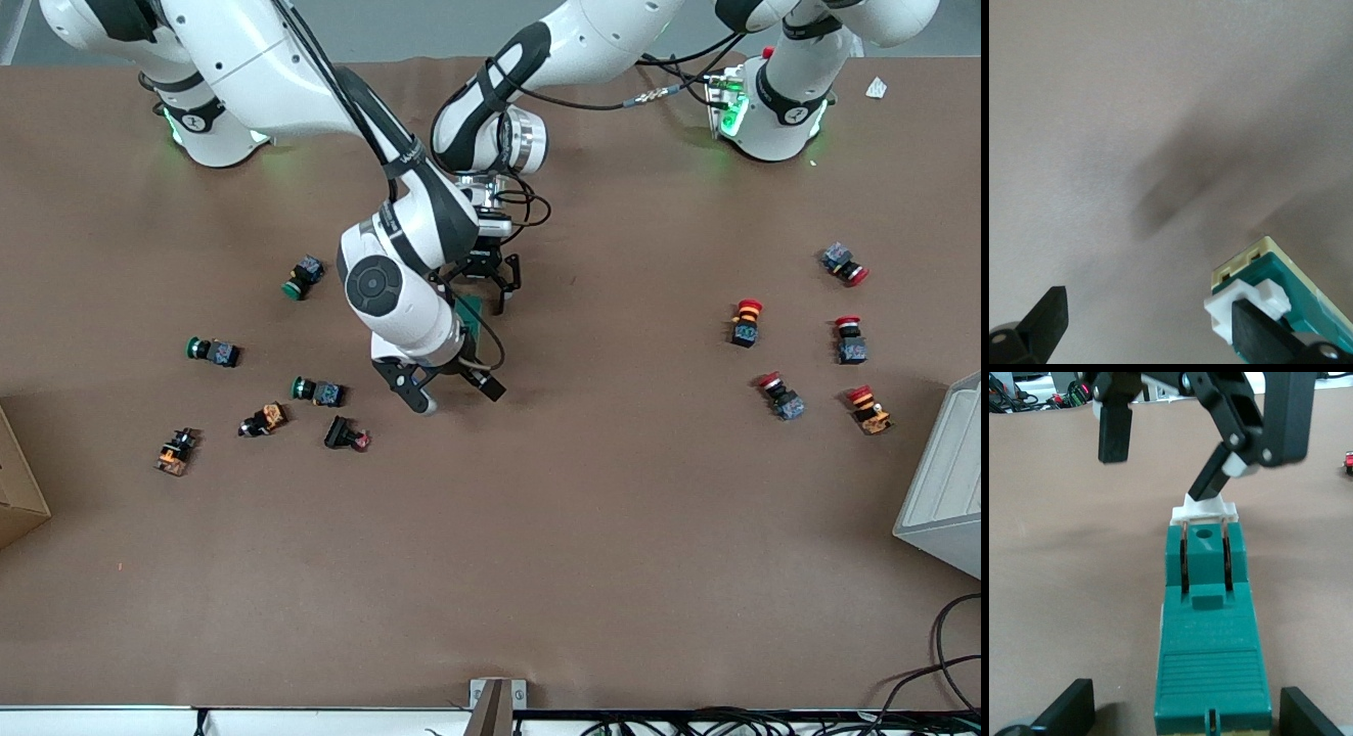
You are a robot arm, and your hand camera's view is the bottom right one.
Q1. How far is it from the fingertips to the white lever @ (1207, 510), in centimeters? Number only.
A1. 10.5

